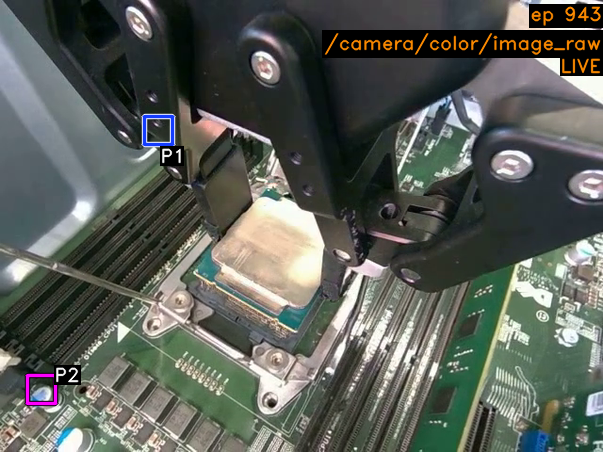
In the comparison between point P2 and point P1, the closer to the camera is point P1.
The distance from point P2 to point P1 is ten centimetres.
